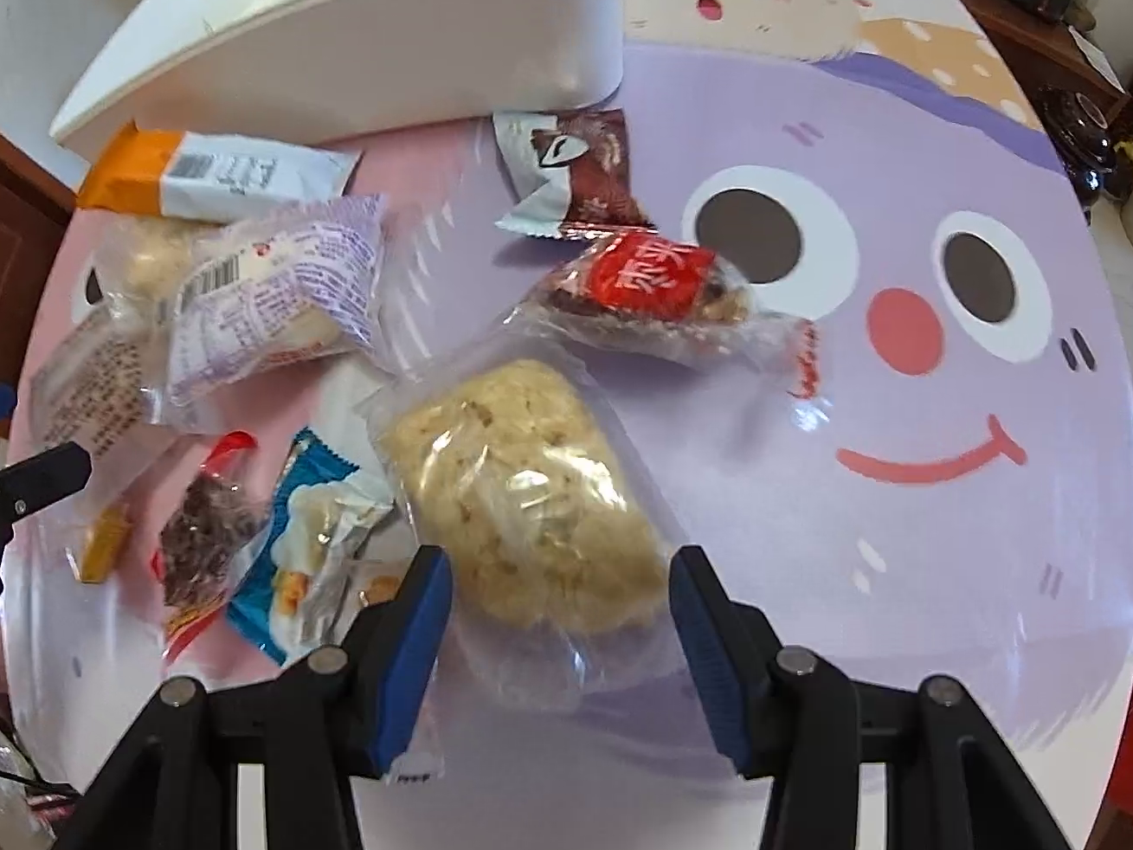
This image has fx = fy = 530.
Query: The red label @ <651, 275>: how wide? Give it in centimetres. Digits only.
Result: 2.8
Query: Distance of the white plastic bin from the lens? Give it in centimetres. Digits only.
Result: 13.2
